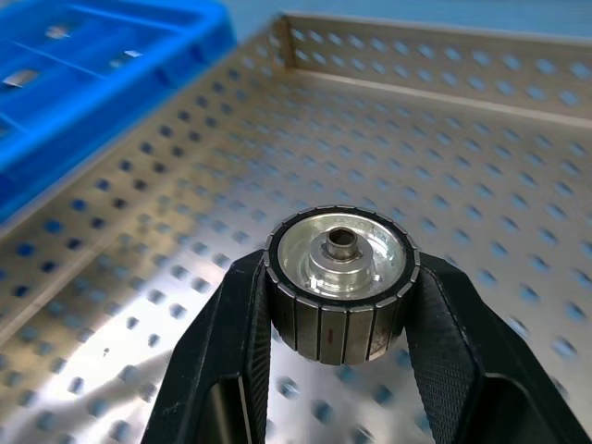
- the spot at pixel (548, 179) depth value: 173 millimeters
- Distance (the spot at pixel (585, 144), the spot at pixel (371, 165)): 107 millimeters
- depth of the spot at pixel (371, 165): 200 millimeters
- sensor-to-spot at pixel (585, 144) distance: 182 millimeters
- the spot at pixel (449, 302) depth estimate: 69 millimeters
